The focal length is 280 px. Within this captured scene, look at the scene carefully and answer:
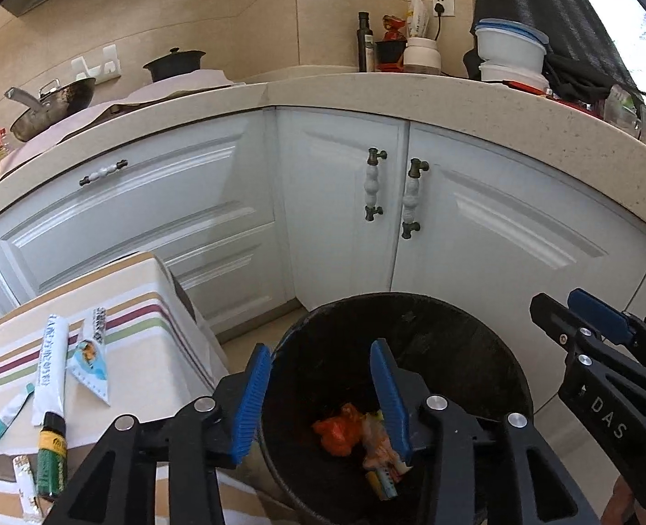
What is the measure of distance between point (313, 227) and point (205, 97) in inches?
15.75

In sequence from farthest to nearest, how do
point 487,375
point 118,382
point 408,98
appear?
point 408,98 > point 487,375 > point 118,382

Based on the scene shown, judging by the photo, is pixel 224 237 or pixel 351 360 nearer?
pixel 351 360

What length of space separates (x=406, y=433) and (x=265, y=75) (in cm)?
102.2

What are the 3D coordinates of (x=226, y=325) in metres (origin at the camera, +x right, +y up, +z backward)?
(-0.317, -0.204, -0.868)

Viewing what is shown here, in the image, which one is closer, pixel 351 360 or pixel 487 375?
pixel 487 375

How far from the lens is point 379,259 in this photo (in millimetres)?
504

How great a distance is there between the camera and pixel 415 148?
348 millimetres

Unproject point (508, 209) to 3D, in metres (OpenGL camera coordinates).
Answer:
(0.210, 0.064, -0.267)

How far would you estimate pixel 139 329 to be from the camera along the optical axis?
0.664 ft

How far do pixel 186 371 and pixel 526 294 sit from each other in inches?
14.70

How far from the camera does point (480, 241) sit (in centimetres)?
31.5

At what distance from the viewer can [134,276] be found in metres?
0.267

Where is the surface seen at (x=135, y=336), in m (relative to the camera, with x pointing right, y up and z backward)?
(-0.161, -0.061, -0.196)

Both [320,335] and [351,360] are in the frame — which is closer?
[320,335]

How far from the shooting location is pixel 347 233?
0.560m

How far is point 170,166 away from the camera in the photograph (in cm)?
54.1

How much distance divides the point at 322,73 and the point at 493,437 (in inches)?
33.60

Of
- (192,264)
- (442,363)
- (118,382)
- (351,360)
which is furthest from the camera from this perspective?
(192,264)

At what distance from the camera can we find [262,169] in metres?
0.679

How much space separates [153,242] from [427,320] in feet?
2.042

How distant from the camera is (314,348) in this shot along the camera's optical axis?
312 mm

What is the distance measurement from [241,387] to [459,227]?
33.6cm
